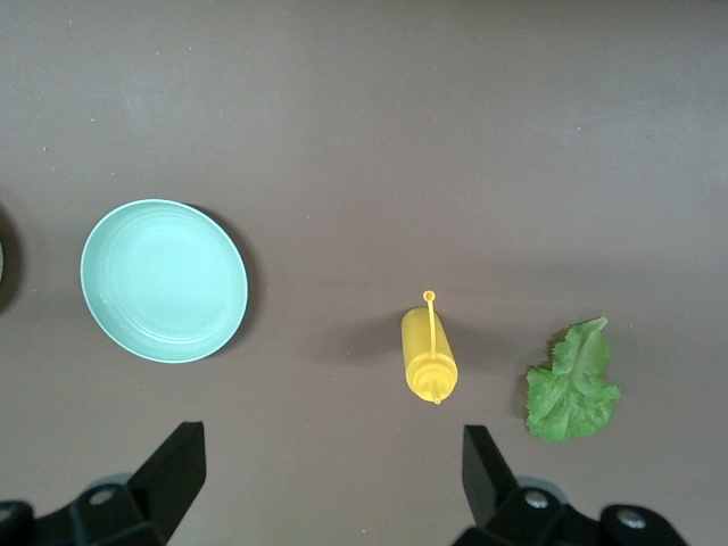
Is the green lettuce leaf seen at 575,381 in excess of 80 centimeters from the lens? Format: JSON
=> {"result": false}
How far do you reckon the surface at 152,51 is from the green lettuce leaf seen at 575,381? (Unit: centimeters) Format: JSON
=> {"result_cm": 61.8}
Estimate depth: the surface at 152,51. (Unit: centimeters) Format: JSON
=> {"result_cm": 47.5}
